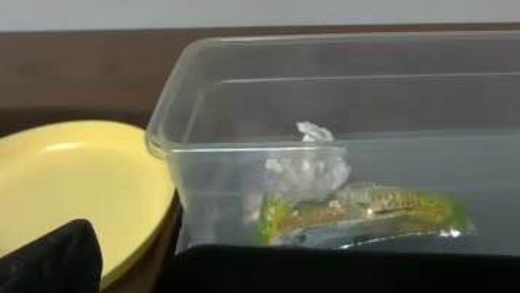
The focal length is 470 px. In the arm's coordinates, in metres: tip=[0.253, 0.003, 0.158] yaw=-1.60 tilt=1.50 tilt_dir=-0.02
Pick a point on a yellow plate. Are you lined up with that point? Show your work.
Yellow plate: pixel (61, 172)
Going straight down, the gripper lands: below the picture
Gap right in the picture ≈ -0.211 m
Gap up in the picture ≈ 0.222 m
Picture right, in the arm's axes = (cos(yaw), sin(yaw)) = (cos(-1.60), sin(-1.60)) = (-0.029, -1.000)
Picture up, in the arm's axes = (-sin(yaw), cos(yaw)) = (1.000, -0.029)
Move = gap right × picture right + gap up × picture up = -0.211 × (-0.029, -1.000) + 0.222 × (1.000, -0.029) = (0.228, 0.205) m
Target = tip + move = (0.253, 0.003) + (0.228, 0.205) = (0.481, 0.208) m
Length of the move = √(0.228² + 0.205²) = 0.307 m
Lined up (within 0.02 m)? 0.307 ≥ 0.02, so no
